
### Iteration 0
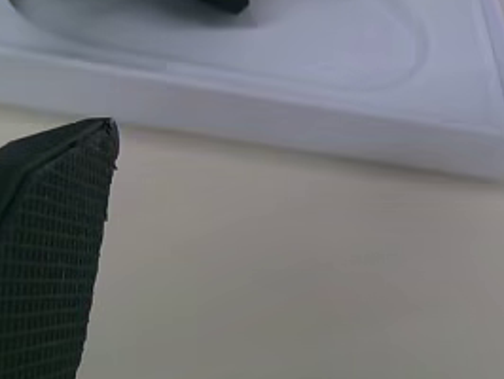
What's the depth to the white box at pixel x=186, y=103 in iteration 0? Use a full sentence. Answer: As far as I can tell, the white box at pixel x=186, y=103 in iteration 0 is 18.6 centimetres from the camera.

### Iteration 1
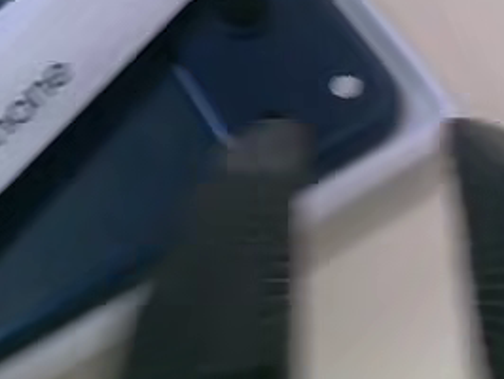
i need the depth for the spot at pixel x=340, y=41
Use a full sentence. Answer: The picture puts the spot at pixel x=340, y=41 at a depth of 16.8 centimetres.
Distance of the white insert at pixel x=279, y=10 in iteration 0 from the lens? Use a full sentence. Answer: In camera coordinates, the white insert at pixel x=279, y=10 in iteration 0 has a depth of 22.1 centimetres.

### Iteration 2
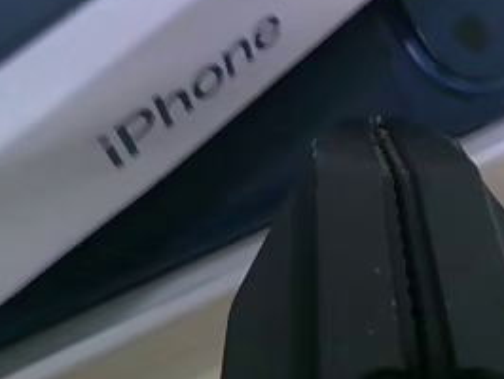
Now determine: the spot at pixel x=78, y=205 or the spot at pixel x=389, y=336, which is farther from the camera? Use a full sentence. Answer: Of the two, the spot at pixel x=78, y=205 and the spot at pixel x=389, y=336, the farther is the spot at pixel x=78, y=205.
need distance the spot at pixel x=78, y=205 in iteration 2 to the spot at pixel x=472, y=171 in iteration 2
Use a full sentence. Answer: Measured in 3D, the distance from the spot at pixel x=78, y=205 in iteration 2 to the spot at pixel x=472, y=171 in iteration 2 is 4.6 centimetres.
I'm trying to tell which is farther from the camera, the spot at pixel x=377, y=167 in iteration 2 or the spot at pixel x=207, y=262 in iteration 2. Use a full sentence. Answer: As for the spot at pixel x=377, y=167 in iteration 2 and the spot at pixel x=207, y=262 in iteration 2, the farther away is the spot at pixel x=207, y=262 in iteration 2.
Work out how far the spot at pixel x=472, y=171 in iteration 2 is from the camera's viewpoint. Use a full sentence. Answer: The spot at pixel x=472, y=171 in iteration 2 has a depth from the camera of 7.7 centimetres.
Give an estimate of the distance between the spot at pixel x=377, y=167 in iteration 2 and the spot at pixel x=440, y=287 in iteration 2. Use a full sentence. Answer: The spot at pixel x=377, y=167 in iteration 2 and the spot at pixel x=440, y=287 in iteration 2 sit about 1.9 centimetres from each other.
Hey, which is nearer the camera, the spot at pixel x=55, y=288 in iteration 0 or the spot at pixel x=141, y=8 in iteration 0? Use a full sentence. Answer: Comparing the spot at pixel x=55, y=288 in iteration 0 with the spot at pixel x=141, y=8 in iteration 0, the nearer to the camera is the spot at pixel x=55, y=288 in iteration 0.
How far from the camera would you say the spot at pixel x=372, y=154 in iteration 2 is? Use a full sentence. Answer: The camera is separated from the spot at pixel x=372, y=154 in iteration 2 by 8.2 centimetres.
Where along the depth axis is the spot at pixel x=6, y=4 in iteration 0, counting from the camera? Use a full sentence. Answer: The camera is separated from the spot at pixel x=6, y=4 in iteration 0 by 20.1 centimetres.
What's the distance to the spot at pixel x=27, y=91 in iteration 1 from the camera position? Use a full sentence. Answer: Relative to the camera, the spot at pixel x=27, y=91 in iteration 1 sits at a depth of 14.3 centimetres.
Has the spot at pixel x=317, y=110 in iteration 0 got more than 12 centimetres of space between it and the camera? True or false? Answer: True.
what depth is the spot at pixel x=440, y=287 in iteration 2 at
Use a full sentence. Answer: The camera sees the spot at pixel x=440, y=287 in iteration 2 at a depth of 6.4 centimetres.
